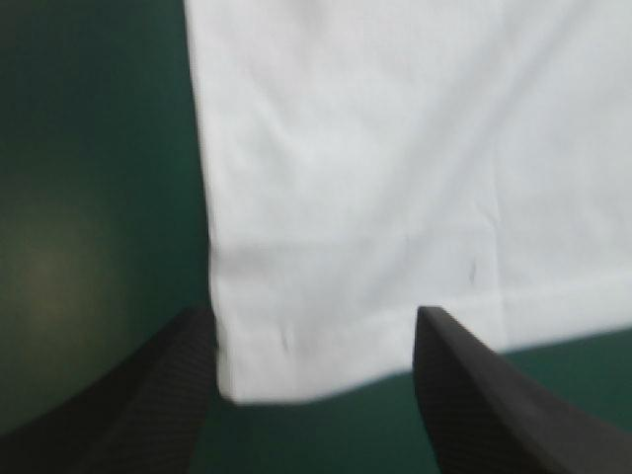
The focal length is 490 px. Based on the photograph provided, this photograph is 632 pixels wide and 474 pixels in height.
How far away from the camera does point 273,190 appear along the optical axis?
196 mm

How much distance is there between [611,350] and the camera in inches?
8.41

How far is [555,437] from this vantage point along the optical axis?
0.07m

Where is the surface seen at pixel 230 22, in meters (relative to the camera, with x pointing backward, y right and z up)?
(-0.194, -0.032, 0.075)

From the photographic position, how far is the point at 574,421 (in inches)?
2.80

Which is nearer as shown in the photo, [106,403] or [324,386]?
[106,403]

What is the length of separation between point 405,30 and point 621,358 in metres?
0.17

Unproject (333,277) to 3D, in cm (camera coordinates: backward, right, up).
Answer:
(-19.8, 0.9, -2.7)

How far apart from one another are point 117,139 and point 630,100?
21.3 cm

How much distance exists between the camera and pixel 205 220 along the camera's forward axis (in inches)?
7.66

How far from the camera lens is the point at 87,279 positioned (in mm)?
193

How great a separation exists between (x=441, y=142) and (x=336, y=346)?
9.5 centimetres

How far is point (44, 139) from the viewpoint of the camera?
7.37 inches

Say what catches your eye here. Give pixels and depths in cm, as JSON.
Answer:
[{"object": "T-shirt", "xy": [395, 148], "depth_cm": 20.1}, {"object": "teal-green cover", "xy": [90, 148], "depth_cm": 18.8}]

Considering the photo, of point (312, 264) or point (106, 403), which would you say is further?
point (312, 264)

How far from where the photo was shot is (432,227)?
0.20m

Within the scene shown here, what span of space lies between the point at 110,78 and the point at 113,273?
75 millimetres
